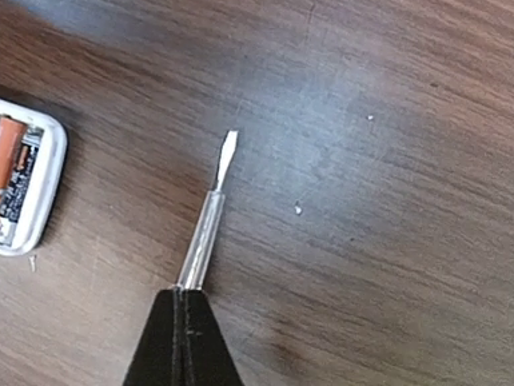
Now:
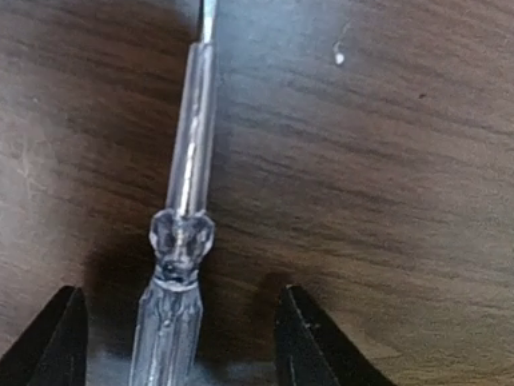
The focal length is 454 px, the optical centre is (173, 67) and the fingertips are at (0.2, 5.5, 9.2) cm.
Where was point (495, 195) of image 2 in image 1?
[403, 313]
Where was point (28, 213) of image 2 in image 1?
[92, 273]
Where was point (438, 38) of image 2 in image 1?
[369, 204]
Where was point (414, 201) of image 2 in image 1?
[339, 306]
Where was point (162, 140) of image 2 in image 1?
[182, 243]
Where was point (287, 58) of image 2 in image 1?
[265, 206]
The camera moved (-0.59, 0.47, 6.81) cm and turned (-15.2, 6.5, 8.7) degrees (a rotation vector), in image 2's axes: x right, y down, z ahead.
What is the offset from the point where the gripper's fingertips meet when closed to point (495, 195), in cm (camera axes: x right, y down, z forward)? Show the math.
Same point in image 1: (403, 313)
Lens distortion: significant, but it mostly cancels in the depth
Corrected for the turn = (403, 313) rotated by (15.2, -6.5, -8.7) degrees = (346, 139)
Shift in x = 346 - 495 = -149 px
Pixels from centre = 346 - 173 = 173 px
Depth = (focal length * move right - pixels from centre * move ahead) / shift = (454 * (-0.59) - 173 * 6.81) / (-149) = (-267.86 - 1178.13) / (-149) = -1445.99 / (-149) = 9.7 cm
Right of the camera ≈ 8.7 cm
Down from the camera ≈ 3.4 cm
From the fingertips = (right, down, depth) - fingertips = (8.7, 3.4, 9.7) - (0.2, 5.5, 9.2) = (8.5, -2.1, 0.5) cm
Between the fingers? no
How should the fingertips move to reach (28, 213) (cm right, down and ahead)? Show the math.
Same point in image 1: (92, 273)
Lens distortion: too large to triangulate
Depth by eye ≈ 9.8 cm
Right of the camera ≈ -3.3 cm
Down from the camera ≈ 3.4 cm
From the fingertips = (right, down, depth) - fingertips = (-3.3, 3.4, 9.8) - (0.2, 5.5, 9.2) = (-3.5, -2.1, 0.6) cm
Between the fingers? maybe
